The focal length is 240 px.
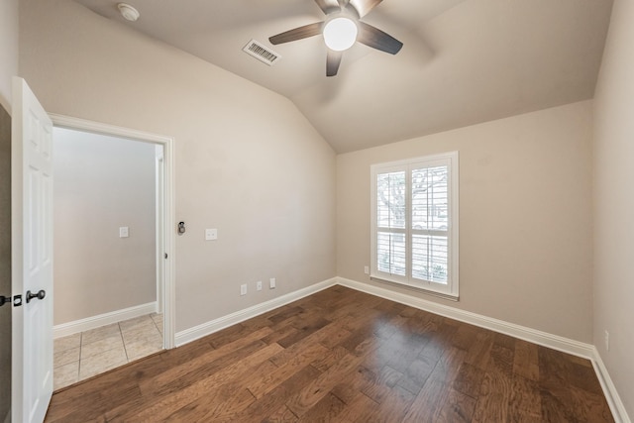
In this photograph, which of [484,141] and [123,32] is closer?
[123,32]

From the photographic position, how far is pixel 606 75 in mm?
1785

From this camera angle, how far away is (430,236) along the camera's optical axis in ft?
10.4

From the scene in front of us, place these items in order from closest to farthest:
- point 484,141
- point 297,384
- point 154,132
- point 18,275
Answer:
point 18,275 → point 297,384 → point 154,132 → point 484,141

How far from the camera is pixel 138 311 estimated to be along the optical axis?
3086mm

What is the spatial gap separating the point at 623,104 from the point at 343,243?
3.34 m

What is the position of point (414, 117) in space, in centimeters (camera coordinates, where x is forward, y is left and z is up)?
(300, -123, 119)

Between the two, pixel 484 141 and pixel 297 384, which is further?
pixel 484 141

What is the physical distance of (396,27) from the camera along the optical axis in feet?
6.89

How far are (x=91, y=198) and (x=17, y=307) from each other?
206cm

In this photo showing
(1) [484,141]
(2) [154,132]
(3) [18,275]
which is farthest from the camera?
(1) [484,141]

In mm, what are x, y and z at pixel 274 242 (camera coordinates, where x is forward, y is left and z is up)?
(3328, 588, -429)

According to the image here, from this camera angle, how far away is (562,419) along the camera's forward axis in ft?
5.11

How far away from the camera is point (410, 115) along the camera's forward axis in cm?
300

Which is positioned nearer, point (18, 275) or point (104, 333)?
point (18, 275)

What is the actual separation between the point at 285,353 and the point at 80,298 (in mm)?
2439

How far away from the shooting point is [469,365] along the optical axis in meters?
2.10

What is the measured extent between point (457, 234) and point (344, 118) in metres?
2.17

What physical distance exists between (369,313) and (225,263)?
6.36 ft

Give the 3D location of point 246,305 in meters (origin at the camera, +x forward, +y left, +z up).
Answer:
(2.99, 0.89, -1.18)

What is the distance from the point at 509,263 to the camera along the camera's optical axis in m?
2.61

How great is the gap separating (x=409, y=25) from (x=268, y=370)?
3.23 metres

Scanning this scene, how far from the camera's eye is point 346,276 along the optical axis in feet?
13.7
